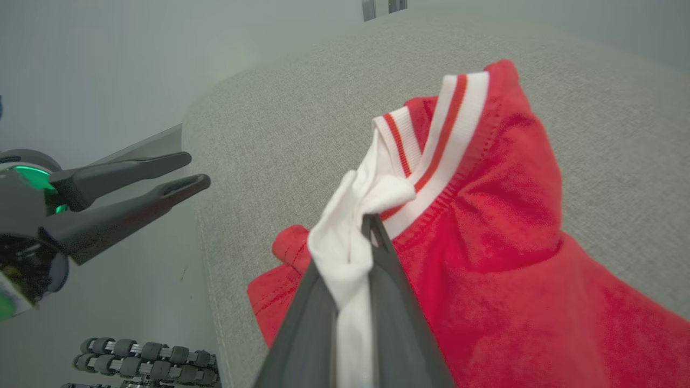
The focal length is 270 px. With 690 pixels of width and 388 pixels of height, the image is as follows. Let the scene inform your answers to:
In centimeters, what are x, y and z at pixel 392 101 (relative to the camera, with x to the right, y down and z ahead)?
(4.5, -8.8, 25.6)

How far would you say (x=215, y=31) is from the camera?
654 mm

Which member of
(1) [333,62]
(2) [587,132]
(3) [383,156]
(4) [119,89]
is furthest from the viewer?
(4) [119,89]

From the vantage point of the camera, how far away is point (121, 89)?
642 millimetres

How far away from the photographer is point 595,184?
162 millimetres

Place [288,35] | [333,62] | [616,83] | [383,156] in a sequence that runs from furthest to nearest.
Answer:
1. [288,35]
2. [333,62]
3. [616,83]
4. [383,156]

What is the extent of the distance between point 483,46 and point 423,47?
0.07 metres

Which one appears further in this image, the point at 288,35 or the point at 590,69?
the point at 288,35

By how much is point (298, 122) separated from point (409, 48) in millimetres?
178

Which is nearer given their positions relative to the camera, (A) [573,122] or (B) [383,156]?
(B) [383,156]

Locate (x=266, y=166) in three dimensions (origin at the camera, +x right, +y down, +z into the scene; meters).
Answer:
(-0.072, -0.025, 0.244)

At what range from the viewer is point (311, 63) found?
1.161 ft

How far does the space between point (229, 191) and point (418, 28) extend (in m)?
0.34

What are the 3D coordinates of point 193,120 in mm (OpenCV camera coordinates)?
(-198, -95, 346)

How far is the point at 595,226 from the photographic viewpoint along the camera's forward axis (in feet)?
0.48

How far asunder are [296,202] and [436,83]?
18.2cm

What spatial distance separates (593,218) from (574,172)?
3.6cm

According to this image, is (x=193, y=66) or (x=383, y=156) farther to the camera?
(x=193, y=66)

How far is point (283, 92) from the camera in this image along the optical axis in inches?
12.51

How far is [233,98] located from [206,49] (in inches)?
18.16

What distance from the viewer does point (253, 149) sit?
26.6 centimetres

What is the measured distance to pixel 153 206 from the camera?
0.15m

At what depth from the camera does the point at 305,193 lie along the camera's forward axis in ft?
0.69
